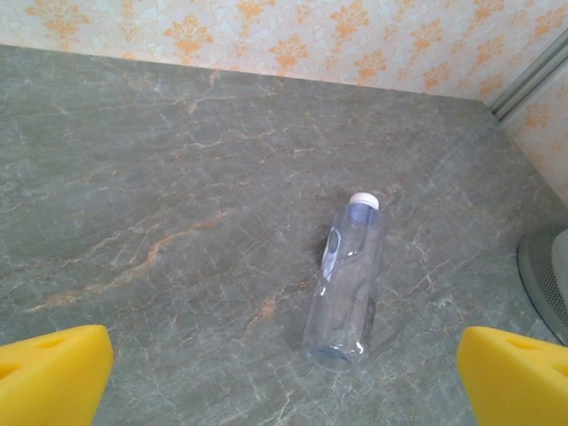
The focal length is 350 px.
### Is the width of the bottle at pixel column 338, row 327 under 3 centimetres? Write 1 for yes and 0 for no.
0

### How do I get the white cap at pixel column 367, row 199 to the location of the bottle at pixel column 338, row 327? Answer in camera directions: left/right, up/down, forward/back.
left: 4.8 centimetres; down: 10.3 centimetres; back: 10.1 centimetres

